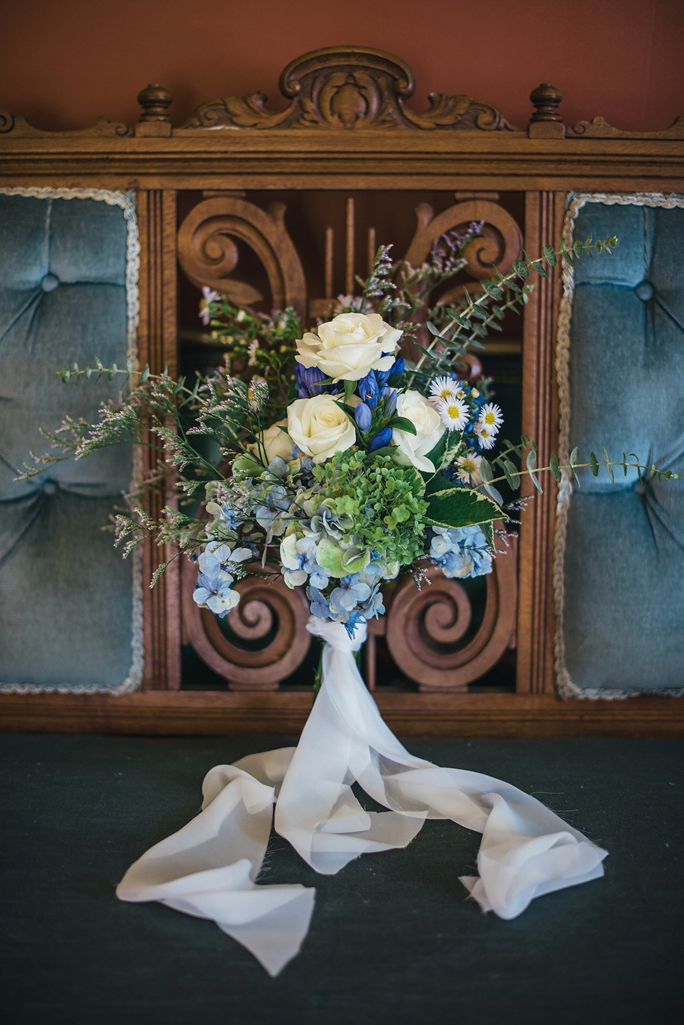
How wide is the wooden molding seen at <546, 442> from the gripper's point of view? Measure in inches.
It's about 1.0 inches across.
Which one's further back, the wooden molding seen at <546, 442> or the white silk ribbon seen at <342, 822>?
It's the wooden molding.
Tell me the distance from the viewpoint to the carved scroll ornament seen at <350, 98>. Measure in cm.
It's roughly 58.5 centimetres from the lens.
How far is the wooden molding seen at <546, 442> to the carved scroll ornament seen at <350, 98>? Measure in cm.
Close to 29.9 centimetres.
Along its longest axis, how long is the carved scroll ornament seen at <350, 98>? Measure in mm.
around 236 millimetres
